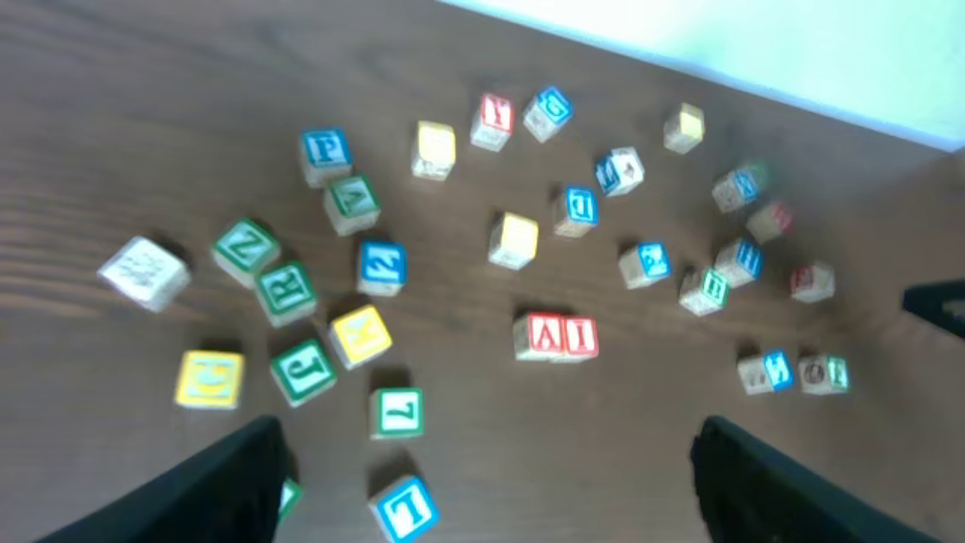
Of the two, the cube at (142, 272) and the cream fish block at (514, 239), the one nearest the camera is the cube.
